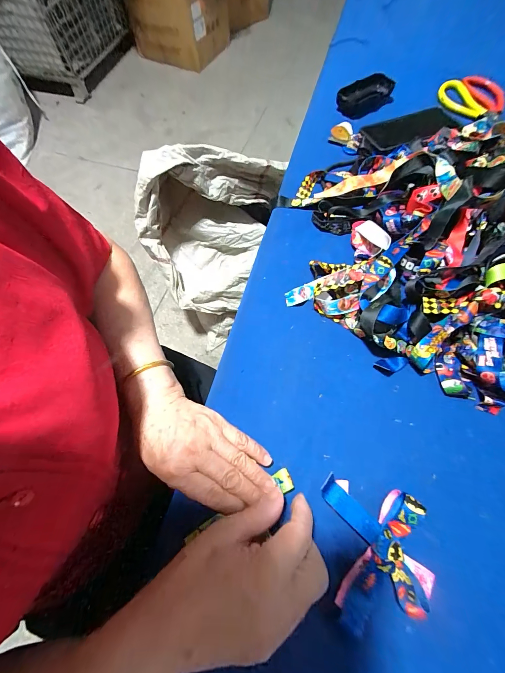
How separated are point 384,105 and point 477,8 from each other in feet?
2.589

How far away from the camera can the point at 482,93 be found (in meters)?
0.520

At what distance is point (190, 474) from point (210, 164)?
0.823 m

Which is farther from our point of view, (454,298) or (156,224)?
(156,224)

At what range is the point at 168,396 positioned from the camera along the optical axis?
0.299 m

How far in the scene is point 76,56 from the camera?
68.92 inches

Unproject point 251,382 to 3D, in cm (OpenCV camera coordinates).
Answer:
(-0.2, 5.6, 33.7)

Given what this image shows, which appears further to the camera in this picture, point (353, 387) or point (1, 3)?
point (1, 3)

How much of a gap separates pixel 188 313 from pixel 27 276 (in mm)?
1037

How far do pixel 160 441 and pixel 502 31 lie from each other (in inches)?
59.11

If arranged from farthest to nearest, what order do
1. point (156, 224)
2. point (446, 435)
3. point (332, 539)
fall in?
point (156, 224) → point (446, 435) → point (332, 539)

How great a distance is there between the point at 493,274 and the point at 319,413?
258 mm

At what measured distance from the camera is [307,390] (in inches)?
12.94

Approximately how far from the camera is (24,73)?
1.805m

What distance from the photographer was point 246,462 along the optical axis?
0.278 m

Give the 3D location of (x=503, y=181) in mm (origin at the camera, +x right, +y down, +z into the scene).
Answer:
(291, -180, 321)

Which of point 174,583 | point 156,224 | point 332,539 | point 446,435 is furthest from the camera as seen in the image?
point 156,224

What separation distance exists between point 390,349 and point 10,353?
1.137 ft

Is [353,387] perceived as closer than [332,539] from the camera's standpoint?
No

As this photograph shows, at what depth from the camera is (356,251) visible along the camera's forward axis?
39.4 centimetres

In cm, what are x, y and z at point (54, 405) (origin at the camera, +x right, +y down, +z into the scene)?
(-13.8, 4.8, 19.2)

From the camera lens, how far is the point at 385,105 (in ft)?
1.782

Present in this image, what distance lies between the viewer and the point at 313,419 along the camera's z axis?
12.41 inches
